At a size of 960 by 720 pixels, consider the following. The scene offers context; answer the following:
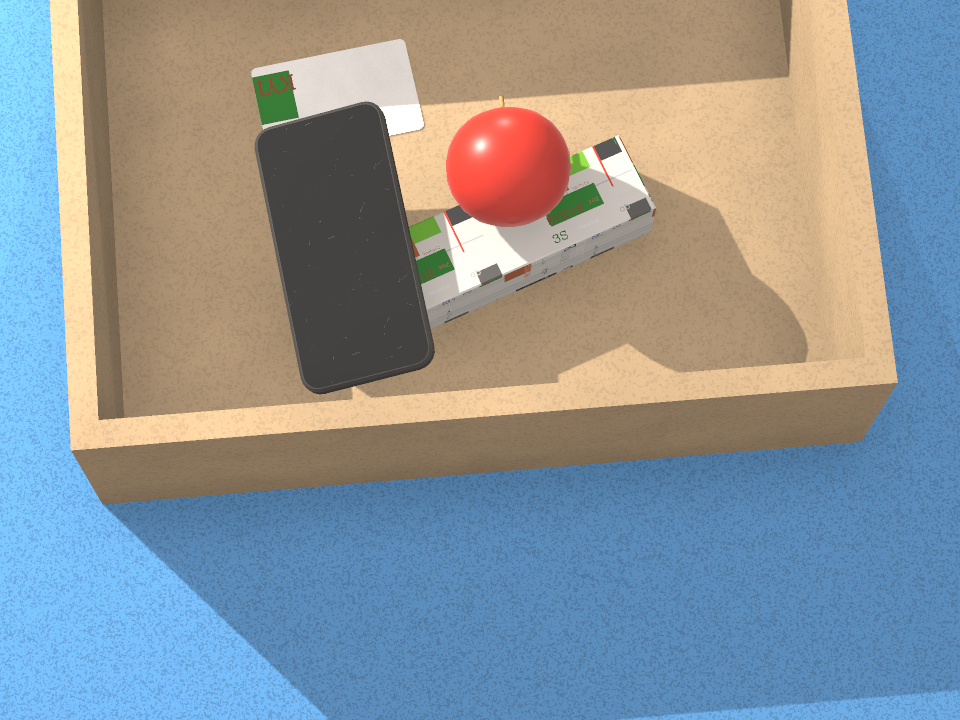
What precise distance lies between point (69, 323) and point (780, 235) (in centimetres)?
39.0

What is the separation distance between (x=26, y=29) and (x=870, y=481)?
521 millimetres

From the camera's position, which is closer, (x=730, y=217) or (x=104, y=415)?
(x=104, y=415)

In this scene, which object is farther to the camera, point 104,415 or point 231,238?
point 231,238

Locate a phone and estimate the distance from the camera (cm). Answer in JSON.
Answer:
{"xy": [344, 248], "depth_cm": 135.9}

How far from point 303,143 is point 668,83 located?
21.1cm

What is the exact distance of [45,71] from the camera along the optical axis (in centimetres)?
144.6

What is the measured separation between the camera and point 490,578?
1.373m

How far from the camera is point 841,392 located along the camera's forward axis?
4.225 feet

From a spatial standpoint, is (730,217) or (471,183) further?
(730,217)

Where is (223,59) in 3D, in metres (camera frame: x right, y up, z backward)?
(-0.140, 0.165, -1.446)

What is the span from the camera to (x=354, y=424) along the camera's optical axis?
1.271m

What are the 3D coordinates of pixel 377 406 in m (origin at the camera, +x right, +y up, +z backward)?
(-0.049, -0.022, -1.273)

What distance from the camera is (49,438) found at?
4.562 feet

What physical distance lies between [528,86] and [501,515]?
239 millimetres

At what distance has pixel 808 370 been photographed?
1280 mm

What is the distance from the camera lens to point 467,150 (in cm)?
132.9

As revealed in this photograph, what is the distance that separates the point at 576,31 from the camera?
1452mm
